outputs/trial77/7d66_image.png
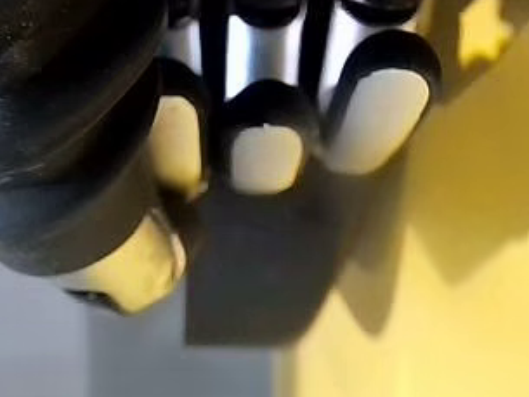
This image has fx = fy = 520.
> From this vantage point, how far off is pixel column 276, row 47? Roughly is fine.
5 inches
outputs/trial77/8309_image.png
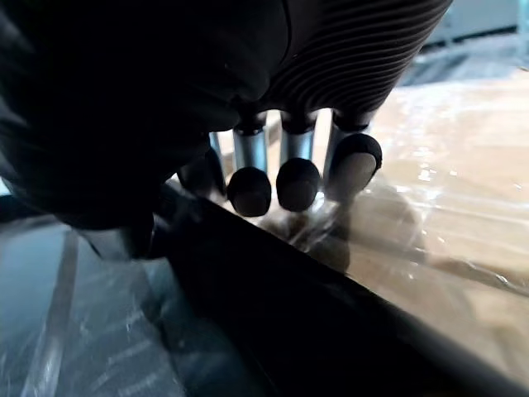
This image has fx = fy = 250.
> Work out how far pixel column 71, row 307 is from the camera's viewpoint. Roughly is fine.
5 inches
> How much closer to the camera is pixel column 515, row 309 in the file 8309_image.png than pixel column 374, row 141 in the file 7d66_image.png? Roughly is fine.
2 inches
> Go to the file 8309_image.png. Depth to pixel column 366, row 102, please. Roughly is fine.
3 inches
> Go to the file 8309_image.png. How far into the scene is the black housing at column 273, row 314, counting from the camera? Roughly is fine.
3 inches
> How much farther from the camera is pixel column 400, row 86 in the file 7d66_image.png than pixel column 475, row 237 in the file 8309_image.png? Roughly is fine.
1 inch
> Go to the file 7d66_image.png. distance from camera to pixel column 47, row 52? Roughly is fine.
2 inches
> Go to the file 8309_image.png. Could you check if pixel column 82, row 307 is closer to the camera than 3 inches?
no
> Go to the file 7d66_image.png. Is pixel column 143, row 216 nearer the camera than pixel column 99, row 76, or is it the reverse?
pixel column 99, row 76
